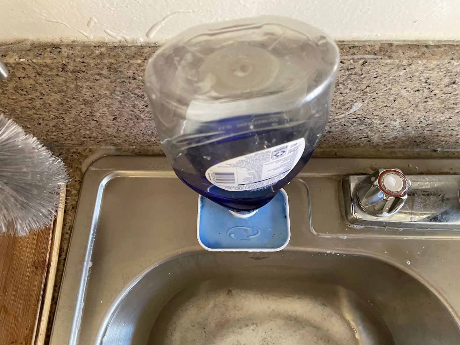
The distance of point [107, 103] from the upside-down soap bottle at pixel [241, 106] is about 162 mm.
Measured from the camera, the chrome faucet handle at pixel [383, 192] is 387 mm away.
The distance from the white product label at pixel [257, 167] to the chrome faucet handle at pixel [383, 192] is 183 mm.
Weighing the upside-down soap bottle at pixel [241, 106] against point [43, 168] for camera distance, the nearer is the upside-down soap bottle at pixel [241, 106].
